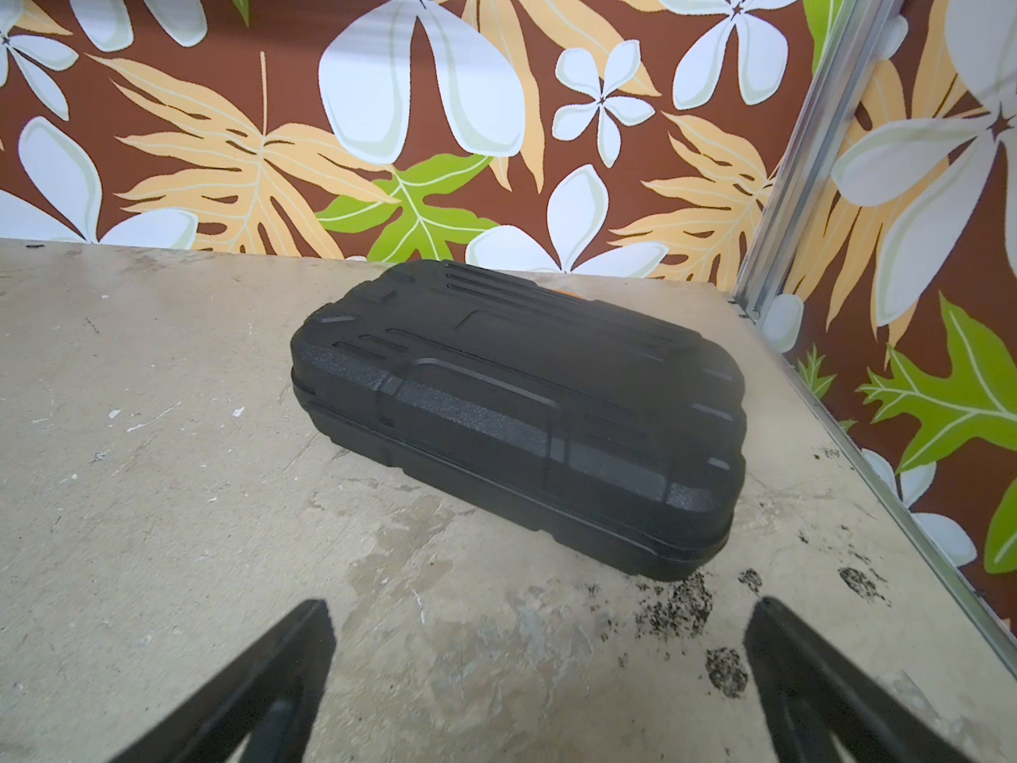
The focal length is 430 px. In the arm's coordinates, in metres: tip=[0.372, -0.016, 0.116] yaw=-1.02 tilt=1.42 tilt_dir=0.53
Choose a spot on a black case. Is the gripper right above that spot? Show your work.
Black case: pixel (559, 406)
Where the gripper would land: below the image
Gap right in the image ≈ 0.011 m
Gap up in the image ≈ 0.110 m
Image right, in the arm's axes = (cos(yaw), sin(yaw)) = (cos(-1.02), sin(-1.02)) = (0.523, -0.852)
Image up, in the arm's axes = (-sin(yaw), cos(yaw)) = (0.852, 0.523)
Move = gap right × image right + gap up × image up = 0.011 × (0.523, -0.852) + 0.110 × (0.852, 0.523) = (0.099, 0.048) m
New position = tip + move = (0.372, -0.016) + (0.099, 0.048) = (0.471, 0.032) m
Distance to move = √(0.099² + 0.048²) = 0.110 m
Lined up (within 0.02 m)? 0.110 ≥ 0.02, so no
